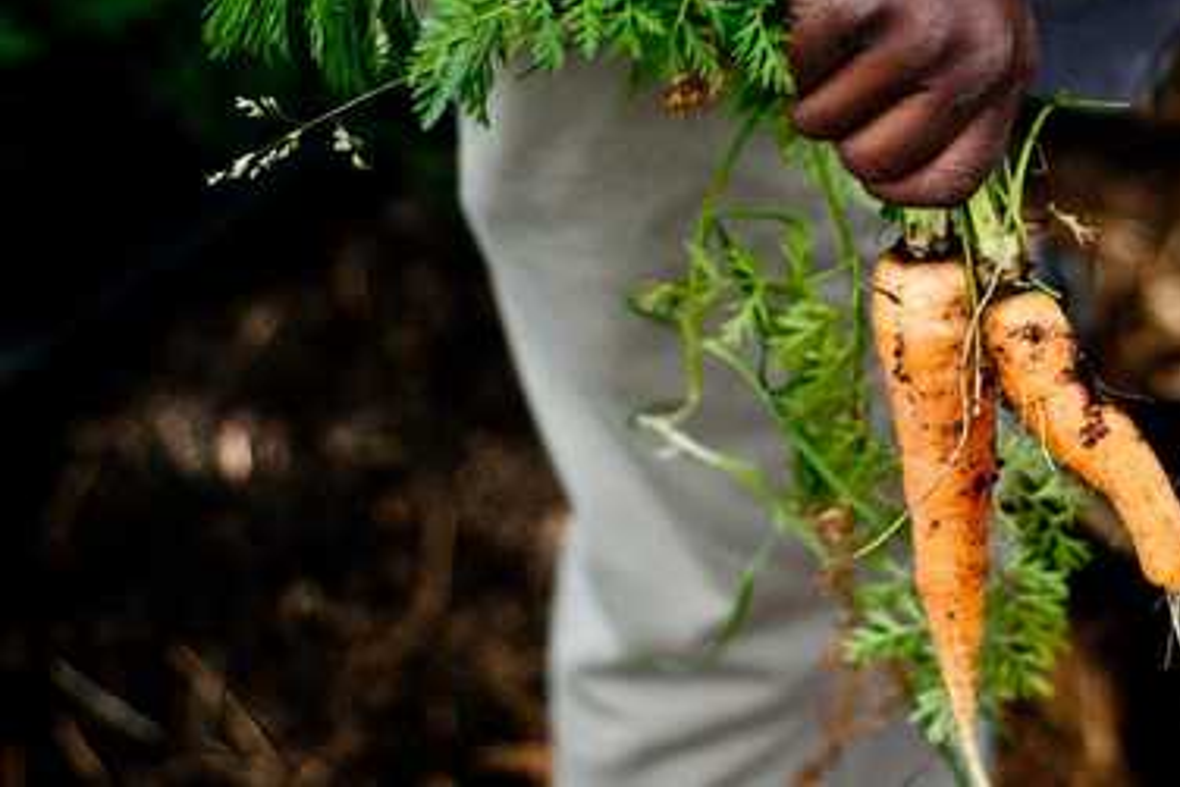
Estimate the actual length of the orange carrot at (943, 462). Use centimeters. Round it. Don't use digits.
Sixteen centimetres.
